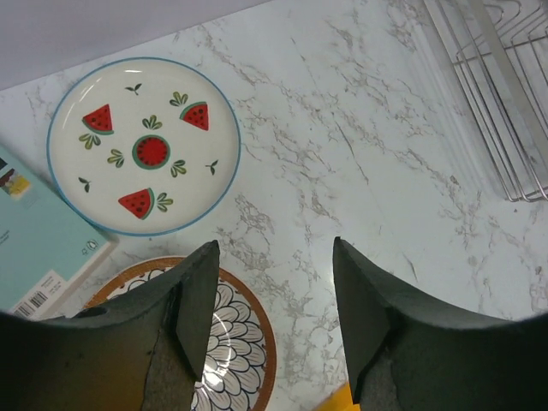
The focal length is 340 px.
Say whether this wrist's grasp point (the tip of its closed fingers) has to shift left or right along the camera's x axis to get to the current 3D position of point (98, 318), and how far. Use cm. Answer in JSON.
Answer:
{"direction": "left", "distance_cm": 3.5}

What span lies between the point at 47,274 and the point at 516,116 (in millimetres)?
615

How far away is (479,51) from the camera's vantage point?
1.564 feet

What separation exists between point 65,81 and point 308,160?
30.0 centimetres

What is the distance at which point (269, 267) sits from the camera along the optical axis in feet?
1.275

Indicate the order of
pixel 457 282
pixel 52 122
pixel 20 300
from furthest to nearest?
pixel 457 282 > pixel 52 122 > pixel 20 300

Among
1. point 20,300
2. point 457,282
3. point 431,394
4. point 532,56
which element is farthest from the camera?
point 532,56

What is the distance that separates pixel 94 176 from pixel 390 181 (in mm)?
350

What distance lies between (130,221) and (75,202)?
0.059 meters

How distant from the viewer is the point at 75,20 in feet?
1.105

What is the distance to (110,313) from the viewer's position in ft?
0.234

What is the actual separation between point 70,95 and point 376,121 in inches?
14.34

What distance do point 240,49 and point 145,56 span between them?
0.116 m

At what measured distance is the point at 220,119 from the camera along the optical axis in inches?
15.60

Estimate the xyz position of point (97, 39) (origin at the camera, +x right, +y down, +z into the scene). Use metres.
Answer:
(-0.204, -0.188, 0.373)

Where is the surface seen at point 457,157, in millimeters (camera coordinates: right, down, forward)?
(239, -65, 445)

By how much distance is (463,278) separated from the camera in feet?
1.379

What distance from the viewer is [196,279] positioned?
0.344 ft

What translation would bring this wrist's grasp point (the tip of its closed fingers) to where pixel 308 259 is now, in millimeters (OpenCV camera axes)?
(37, 43, 247)

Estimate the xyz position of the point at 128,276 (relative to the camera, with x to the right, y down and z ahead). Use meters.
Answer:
(-0.152, 0.071, 0.336)

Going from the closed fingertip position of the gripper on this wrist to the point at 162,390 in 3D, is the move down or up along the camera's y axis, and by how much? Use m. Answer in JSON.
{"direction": "down", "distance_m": 0.024}

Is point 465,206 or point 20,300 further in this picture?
point 465,206

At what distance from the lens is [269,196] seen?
40.1 centimetres

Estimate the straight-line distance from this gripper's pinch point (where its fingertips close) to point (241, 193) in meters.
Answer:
0.253

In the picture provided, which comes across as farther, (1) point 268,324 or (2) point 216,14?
(2) point 216,14

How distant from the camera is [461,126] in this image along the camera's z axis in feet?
1.486

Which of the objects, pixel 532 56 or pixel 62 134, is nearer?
pixel 62 134
